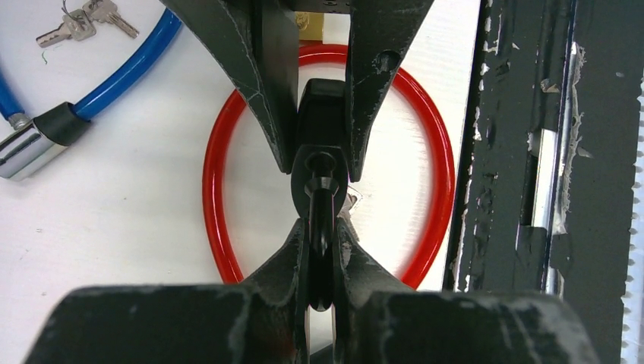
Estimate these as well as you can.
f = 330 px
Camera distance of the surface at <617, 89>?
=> The distance from the camera to the surface at <617, 89> is 23.0 centimetres.
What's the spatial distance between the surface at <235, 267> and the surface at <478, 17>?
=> The Euclidean distance from the surface at <235, 267> to the surface at <478, 17> measures 24.7 centimetres.
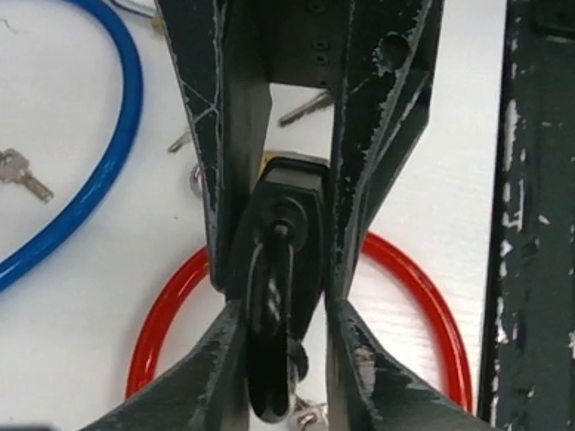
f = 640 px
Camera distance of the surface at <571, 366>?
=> The distance from the camera to the surface at <571, 366> is 32.2 centimetres.
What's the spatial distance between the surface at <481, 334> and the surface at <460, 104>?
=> The Euclidean distance from the surface at <481, 334> to the surface at <460, 104> measures 13.9 centimetres.
